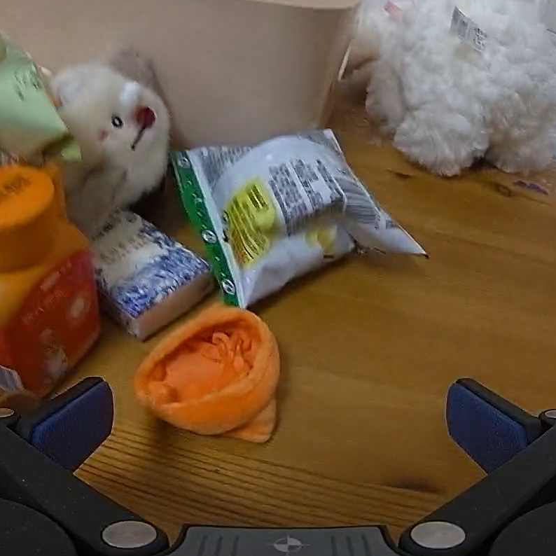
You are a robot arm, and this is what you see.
- Tell me how wide the orange toy @ (211, 378) is.
a: 0.16 m b: 0.05 m c: 0.11 m d: 0.07 m
- b
- Now find how far the snack packet @ (281, 208) is from the orange toy @ (211, 378).
a: 0.02 m b: 0.08 m c: 0.03 m d: 0.05 m
- b
